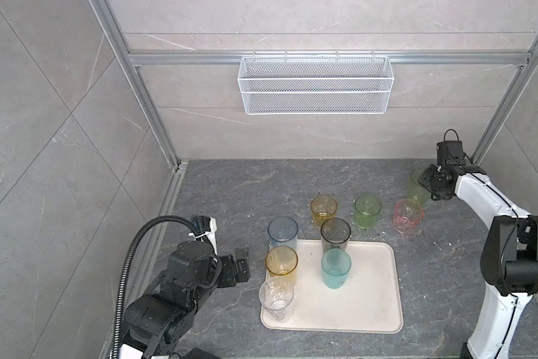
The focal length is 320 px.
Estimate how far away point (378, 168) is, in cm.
121.7
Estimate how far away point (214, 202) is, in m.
1.108
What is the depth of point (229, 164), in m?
1.236
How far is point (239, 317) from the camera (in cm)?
85.7
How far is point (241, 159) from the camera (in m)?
1.243
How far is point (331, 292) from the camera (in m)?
0.894
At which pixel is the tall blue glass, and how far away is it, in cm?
(283, 227), 87.4 cm
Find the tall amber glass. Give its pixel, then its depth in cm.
(284, 259), 86.4 cm
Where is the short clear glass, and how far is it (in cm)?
(275, 301), 87.9 cm
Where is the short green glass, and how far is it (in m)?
(366, 209), 1.046 m
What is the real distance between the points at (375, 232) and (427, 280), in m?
0.211
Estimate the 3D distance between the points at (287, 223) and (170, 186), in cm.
59.0
